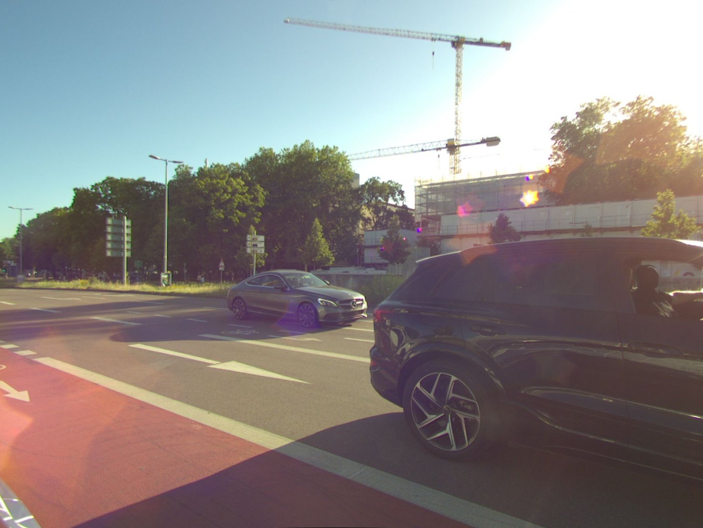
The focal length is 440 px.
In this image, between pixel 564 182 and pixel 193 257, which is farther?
pixel 193 257

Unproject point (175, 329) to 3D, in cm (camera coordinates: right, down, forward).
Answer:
(-450, 163, 1104)

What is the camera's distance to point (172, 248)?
58.9 m

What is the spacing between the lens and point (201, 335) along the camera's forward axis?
9.81 metres

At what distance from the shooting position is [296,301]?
1093 centimetres

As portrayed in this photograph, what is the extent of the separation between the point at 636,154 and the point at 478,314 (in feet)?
182

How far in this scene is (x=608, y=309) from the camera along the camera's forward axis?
9.24 ft

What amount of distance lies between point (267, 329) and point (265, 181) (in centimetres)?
7187

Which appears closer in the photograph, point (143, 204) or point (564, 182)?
point (564, 182)

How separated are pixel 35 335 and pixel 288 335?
20.0ft

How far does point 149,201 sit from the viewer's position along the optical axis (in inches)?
3034

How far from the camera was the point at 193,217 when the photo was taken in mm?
73009

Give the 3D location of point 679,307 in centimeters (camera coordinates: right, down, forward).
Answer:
(257, 33, 354)

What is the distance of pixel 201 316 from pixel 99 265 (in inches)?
2549

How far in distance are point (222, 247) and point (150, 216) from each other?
19292 millimetres

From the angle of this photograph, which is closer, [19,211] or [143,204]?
[19,211]

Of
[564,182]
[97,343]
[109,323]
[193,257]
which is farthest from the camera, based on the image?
[193,257]

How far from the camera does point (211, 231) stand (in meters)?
61.1

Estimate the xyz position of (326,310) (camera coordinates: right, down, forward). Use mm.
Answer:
(-653, 1137, 10980)

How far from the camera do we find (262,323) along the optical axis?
39.4ft

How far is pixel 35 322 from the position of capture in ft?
42.1

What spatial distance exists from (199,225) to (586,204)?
4843cm

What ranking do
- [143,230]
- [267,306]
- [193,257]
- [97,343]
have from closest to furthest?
[97,343] → [267,306] → [193,257] → [143,230]
